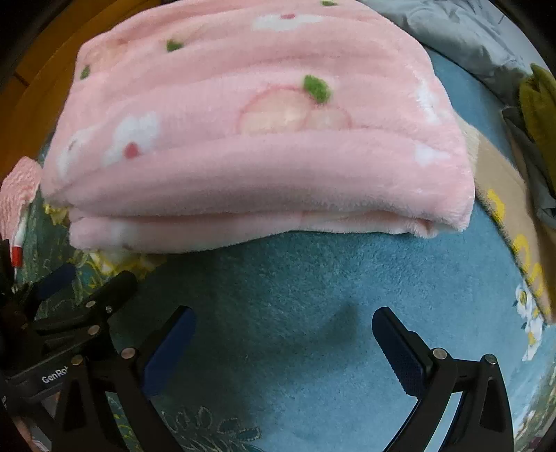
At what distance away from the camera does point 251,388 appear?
115mm

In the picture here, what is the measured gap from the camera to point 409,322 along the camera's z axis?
12.0cm

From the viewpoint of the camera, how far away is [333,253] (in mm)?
124

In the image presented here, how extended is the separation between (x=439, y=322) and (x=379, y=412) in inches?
3.19

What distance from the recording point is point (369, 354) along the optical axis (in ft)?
0.386

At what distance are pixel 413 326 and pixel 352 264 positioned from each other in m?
0.066

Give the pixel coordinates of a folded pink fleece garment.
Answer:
[258,139]

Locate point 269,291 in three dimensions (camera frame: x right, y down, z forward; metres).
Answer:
(-0.007, 0.028, 0.123)

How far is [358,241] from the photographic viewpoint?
4.89 inches

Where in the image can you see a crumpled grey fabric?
(461, 38)

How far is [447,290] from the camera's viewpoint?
0.122m

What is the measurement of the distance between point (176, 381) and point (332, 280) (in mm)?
129

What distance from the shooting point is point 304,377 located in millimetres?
117

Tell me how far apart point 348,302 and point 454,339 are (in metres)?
0.103

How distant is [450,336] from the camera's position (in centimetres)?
11.5

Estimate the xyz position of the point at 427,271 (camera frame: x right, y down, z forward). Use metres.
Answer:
(0.102, 0.019, 0.124)
